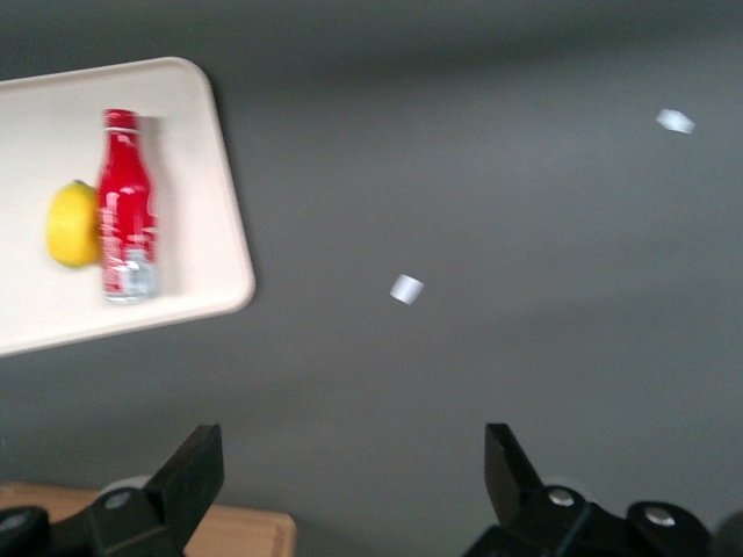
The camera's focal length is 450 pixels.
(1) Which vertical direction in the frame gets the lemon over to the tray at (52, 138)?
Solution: Up
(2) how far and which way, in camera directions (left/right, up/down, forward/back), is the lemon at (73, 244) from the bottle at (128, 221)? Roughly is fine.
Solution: 0.05m left, then 0.02m down, then 0.01m back
